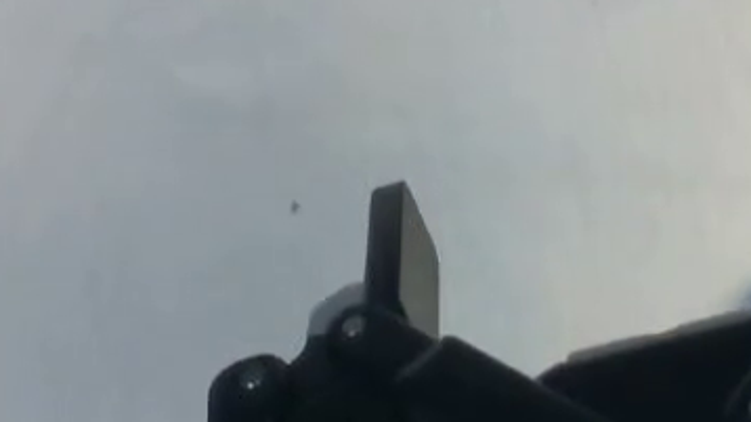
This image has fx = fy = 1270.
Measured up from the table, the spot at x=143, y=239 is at 0.0in.
